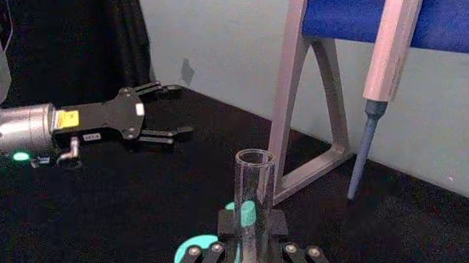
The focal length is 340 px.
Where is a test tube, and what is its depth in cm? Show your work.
Location: (251, 253)
Endpoints: (234, 217), (270, 219)
Size in the image = sqrt((270 - 234)^2 + (219 - 217)^2) = 36 px
Actual size: about 1.5 cm
Distance = focal length * actual size / size in the image = 340 * 1.5 / 36 = 14.2 cm
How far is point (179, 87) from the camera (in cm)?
41.9
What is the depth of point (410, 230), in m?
0.358
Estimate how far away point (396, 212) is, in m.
0.386
